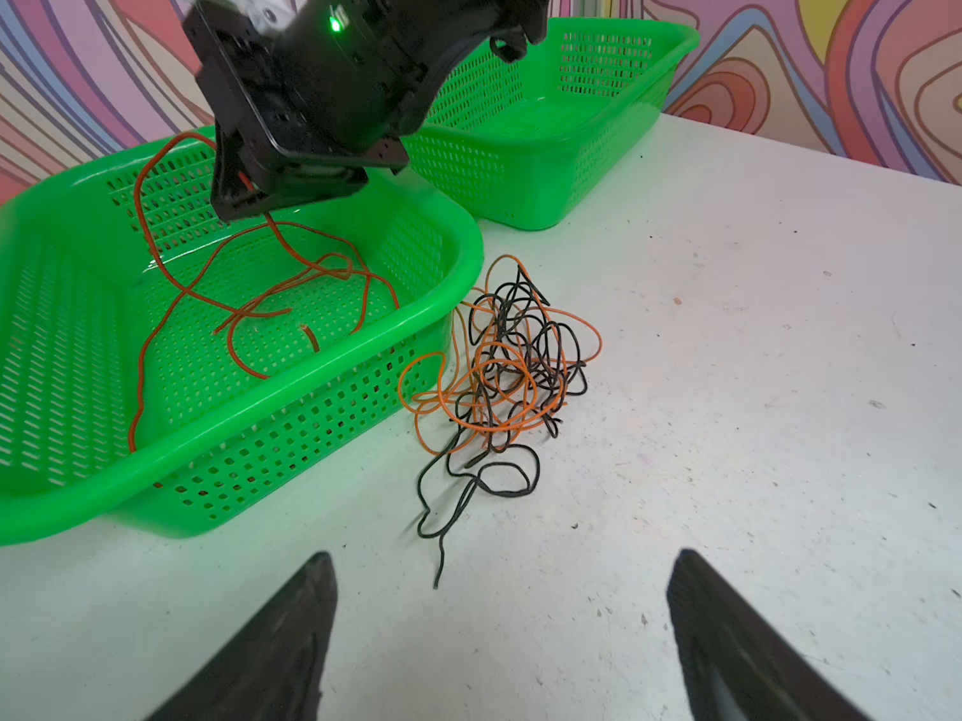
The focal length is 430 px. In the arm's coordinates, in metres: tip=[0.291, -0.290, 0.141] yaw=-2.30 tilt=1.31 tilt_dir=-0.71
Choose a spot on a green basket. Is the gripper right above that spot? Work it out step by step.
Green basket: pixel (21, 462)
Where the gripper would land: (523, 705)
Offset right in the image ≈ -0.225 m
Offset up in the image ≈ 0.074 m
Image right, in the arm's axes = (cos(yaw), sin(yaw)) = (cos(-2.30), sin(-2.30)) = (-0.666, -0.746)
Image up, in the arm's axes = (-sin(yaw), cos(yaw)) = (0.746, -0.666)
Move = offset right * image right + offset up * image up = -0.225 * (-0.666, -0.746) + 0.074 * (0.746, -0.666) = (0.205, 0.119) m
New position = tip + move = (0.291, -0.290) + (0.205, 0.119) = (0.496, -0.171) m
Length of the move = sqrt(0.205^2 + 0.119^2) = 0.237 m
Lined up (within 0.02 m)? 0.237 >= 0.02, so no
